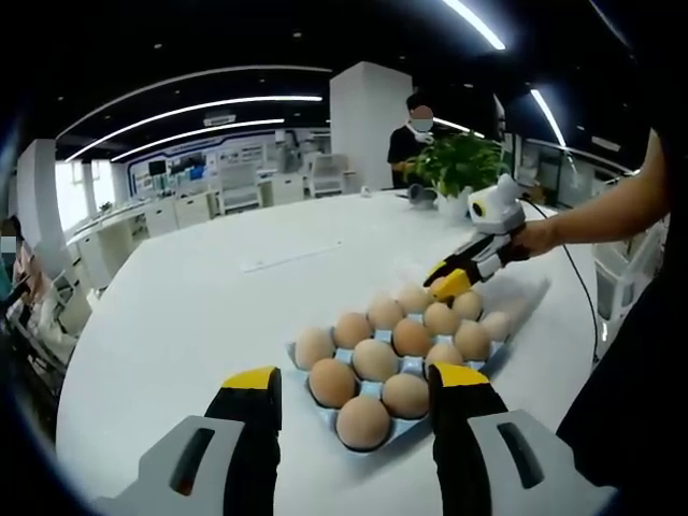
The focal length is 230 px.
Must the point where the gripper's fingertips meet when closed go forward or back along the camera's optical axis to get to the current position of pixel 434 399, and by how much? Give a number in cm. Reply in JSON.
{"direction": "back", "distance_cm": 4.1}

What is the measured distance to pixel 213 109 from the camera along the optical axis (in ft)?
12.58

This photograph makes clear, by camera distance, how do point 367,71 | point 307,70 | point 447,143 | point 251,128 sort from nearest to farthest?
point 447,143, point 367,71, point 307,70, point 251,128

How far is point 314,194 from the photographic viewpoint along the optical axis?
2735 mm

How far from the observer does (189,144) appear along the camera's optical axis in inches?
176.13

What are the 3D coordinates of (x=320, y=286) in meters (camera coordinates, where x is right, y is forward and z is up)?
(-0.052, 0.394, -0.044)

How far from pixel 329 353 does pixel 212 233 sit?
2.289 ft

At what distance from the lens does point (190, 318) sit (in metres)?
0.30

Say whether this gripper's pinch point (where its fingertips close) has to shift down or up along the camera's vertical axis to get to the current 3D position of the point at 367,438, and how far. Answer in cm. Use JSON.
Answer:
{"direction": "down", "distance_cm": 7.9}

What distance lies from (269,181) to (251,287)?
7.930ft

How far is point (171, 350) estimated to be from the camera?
23.3 cm

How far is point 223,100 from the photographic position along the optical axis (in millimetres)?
3133

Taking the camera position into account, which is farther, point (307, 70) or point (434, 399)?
point (307, 70)

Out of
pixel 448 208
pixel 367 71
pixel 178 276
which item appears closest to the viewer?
pixel 178 276

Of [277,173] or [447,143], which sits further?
[277,173]

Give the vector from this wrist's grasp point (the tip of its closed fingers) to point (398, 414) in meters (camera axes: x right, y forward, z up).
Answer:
(0.040, 0.024, -0.071)

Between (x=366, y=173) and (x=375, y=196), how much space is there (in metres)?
2.12

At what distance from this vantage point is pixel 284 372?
0.756 ft

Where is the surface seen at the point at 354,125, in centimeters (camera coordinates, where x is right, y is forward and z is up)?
(5.2, 302.4, 206.2)

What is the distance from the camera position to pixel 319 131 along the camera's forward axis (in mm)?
5922

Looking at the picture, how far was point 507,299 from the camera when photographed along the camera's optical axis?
13.05 inches

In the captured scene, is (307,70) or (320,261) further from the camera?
(307,70)

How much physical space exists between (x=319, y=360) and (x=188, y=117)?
640.4 centimetres

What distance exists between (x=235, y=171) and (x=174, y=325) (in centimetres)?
229.2

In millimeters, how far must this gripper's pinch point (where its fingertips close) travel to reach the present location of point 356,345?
107

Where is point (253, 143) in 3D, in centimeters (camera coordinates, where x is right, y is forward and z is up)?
(-278.2, 545.4, 335.6)

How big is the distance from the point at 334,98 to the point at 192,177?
2.67m
